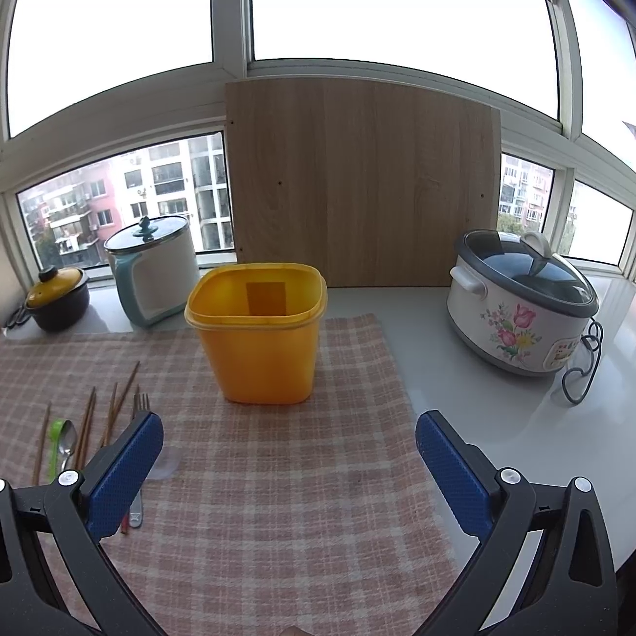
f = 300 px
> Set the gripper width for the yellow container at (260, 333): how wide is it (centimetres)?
12.1 cm.
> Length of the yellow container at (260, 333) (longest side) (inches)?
6.8 in.
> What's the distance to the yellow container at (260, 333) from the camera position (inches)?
11.0 in.
